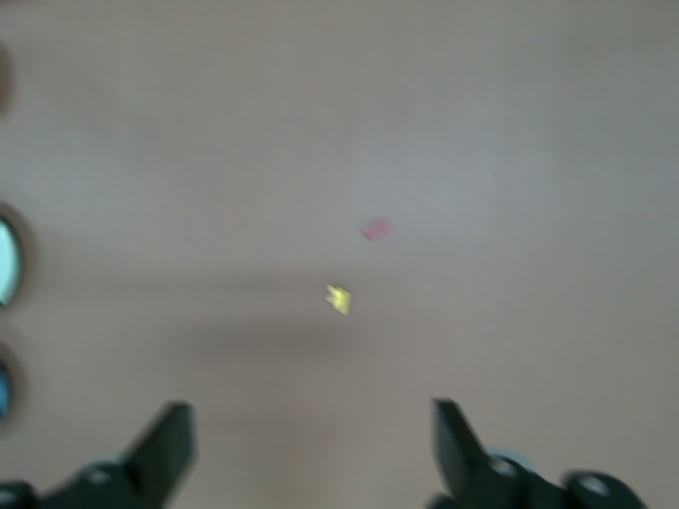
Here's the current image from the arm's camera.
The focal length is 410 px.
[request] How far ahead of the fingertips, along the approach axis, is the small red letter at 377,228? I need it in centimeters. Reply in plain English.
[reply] I'd say 44.2 cm.
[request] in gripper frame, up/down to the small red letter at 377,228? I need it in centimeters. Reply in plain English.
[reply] Shift 4.9 cm up to line up.
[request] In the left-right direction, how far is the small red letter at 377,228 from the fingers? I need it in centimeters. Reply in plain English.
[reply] For the small red letter at 377,228: 6.6 cm right.
